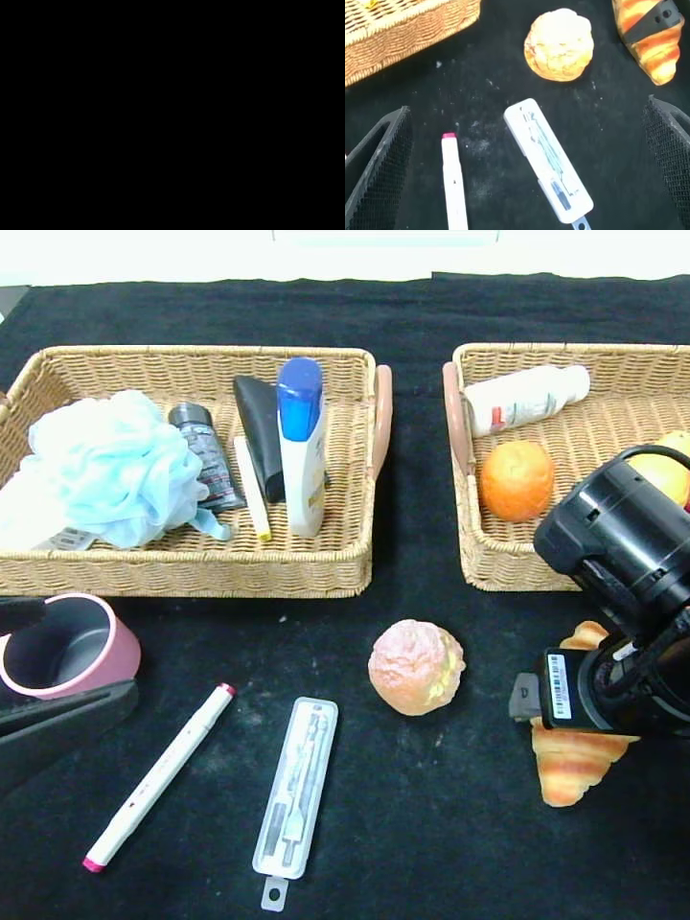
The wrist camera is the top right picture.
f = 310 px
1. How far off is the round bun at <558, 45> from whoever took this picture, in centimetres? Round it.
It's about 31 centimetres away.
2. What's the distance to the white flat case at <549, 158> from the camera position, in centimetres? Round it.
31 centimetres, roughly.
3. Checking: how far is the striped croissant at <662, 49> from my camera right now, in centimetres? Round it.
Approximately 37 centimetres.
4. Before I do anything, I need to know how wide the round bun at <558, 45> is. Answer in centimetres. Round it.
Probably around 7 centimetres.
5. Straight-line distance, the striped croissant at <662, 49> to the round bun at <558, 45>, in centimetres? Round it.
About 15 centimetres, straight-line.
